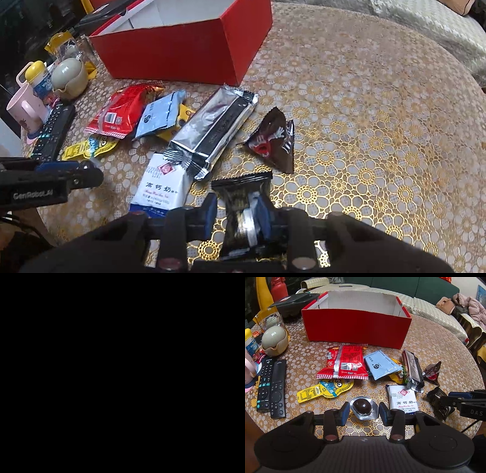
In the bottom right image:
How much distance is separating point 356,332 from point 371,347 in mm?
62

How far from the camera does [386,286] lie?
1149 millimetres

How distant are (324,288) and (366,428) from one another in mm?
1538

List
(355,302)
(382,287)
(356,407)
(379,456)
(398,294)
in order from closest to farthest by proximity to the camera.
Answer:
(379,456), (356,407), (355,302), (398,294), (382,287)

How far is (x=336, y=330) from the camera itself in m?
0.266

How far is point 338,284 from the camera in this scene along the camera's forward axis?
118.5 cm

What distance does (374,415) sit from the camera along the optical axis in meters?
0.149

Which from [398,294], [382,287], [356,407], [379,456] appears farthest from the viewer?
[382,287]

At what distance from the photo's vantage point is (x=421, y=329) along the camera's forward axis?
413 millimetres

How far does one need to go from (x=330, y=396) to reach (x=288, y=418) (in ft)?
0.332

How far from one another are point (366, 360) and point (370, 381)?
0.156ft

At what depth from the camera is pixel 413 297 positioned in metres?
1.132

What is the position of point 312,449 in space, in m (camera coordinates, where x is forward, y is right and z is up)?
(0.046, -0.027, -0.037)

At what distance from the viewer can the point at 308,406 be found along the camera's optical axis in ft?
0.636

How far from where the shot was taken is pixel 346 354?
0.755 feet

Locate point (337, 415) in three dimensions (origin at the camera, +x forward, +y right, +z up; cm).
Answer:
(10.4, -2.6, -3.7)

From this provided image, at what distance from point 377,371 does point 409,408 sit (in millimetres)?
94

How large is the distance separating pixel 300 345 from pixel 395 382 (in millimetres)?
284

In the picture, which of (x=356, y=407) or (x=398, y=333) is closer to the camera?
(x=356, y=407)

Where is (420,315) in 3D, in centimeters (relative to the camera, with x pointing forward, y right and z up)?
(83.1, 51.4, 57.2)

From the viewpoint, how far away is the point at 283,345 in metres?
0.247

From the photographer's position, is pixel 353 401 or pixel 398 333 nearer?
pixel 353 401

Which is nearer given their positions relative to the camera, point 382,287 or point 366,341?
point 366,341
